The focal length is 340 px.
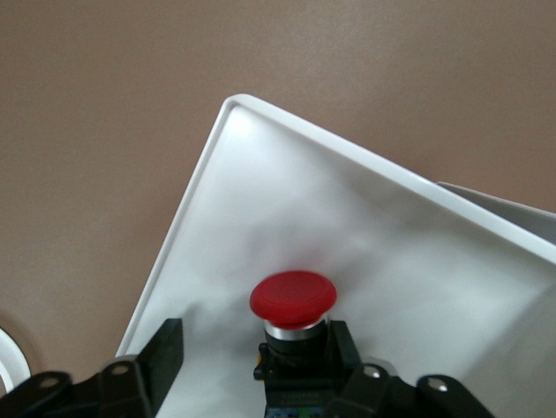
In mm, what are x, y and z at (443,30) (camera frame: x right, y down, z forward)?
(135, -145, 276)

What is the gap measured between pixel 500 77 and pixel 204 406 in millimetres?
332

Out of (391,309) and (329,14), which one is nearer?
(391,309)

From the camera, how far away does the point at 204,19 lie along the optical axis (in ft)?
0.941

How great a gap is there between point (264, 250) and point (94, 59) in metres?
0.250

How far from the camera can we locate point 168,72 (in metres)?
0.298

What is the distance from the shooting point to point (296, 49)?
287 mm

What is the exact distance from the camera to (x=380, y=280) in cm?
16.7

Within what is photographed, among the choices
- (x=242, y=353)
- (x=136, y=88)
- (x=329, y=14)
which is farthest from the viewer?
(x=136, y=88)

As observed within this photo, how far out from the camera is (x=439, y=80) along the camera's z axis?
11.21 inches

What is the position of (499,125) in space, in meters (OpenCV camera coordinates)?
(0.190, -0.072, 0.289)

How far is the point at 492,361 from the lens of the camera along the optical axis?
162 millimetres

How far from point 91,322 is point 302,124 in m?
0.330

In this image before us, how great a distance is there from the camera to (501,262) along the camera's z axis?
0.483 feet

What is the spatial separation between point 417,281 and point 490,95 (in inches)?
8.27

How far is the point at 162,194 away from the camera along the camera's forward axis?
32.3 cm

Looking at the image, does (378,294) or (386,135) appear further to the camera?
(386,135)

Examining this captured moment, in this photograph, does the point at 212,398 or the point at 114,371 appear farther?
the point at 212,398

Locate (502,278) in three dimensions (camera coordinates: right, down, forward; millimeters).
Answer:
(101, 31, 151)

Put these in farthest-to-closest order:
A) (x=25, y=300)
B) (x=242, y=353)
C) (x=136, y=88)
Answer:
(x=25, y=300) > (x=136, y=88) > (x=242, y=353)

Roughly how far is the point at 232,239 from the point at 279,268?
28 millimetres

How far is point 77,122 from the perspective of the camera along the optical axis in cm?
31.4

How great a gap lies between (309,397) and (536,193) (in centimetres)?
28.4
